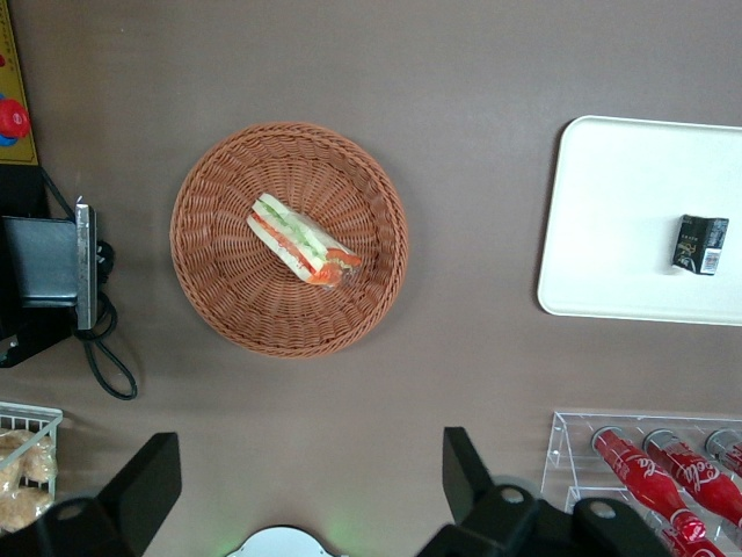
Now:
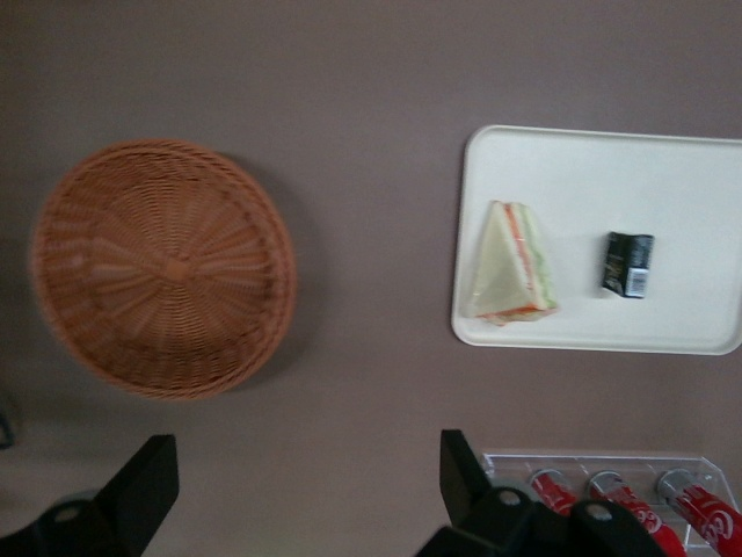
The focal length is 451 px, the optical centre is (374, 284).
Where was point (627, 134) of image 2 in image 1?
[709, 125]
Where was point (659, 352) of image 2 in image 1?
[719, 324]
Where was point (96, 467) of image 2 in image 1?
[210, 417]
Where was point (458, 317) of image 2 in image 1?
[542, 288]
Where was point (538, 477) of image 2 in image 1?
[601, 434]
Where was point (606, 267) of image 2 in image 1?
[679, 246]
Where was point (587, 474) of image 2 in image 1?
[643, 432]
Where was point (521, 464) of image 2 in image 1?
[584, 423]
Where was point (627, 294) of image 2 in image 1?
[701, 271]
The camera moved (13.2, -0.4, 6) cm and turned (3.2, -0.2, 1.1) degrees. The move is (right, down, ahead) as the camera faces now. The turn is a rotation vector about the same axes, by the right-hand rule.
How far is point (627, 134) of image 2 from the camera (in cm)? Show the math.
Same point in image 1: (709, 125)
Lens distortion: small
With the camera's turn undone = (709, 125) rotated by (-3.2, 0.2, -1.1) degrees = (702, 146)
Disparity in x = 702 - 627 = 75 px
Pixels from centre = 702 - 374 = 328 px
Depth = (focal length · move right - pixels from centre · move ahead) / disparity = (451 · 13.2 - 328 · 6) / 75 = (5953.2 - 1968) / 75 = 3985.2 / 75 = 53.1 cm
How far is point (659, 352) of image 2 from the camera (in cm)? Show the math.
Same point in image 1: (719, 324)
Lens distortion: small
With the camera's turn undone = (719, 324) rotated by (-3.2, 0.2, -1.1) degrees = (725, 343)
Disparity in x = 725 - 659 = 66 px
Pixels from centre = 725 - 374 = 351 px
Depth = (focal length · move right - pixels from centre · move ahead) / disparity = (451 · 13.2 - 351 · 6) / 66 = (5953.2 - 2106) / 66 = 3847.2 / 66 = 58.3 cm
